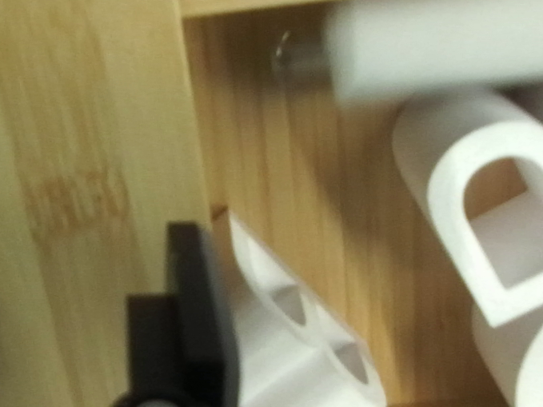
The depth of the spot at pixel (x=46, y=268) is 182 mm.
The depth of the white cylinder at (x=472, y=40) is 196 mm.
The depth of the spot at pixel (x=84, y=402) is 196 mm.
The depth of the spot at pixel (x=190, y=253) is 147 mm.
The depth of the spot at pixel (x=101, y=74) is 166 mm.
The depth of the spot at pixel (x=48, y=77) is 166 mm.
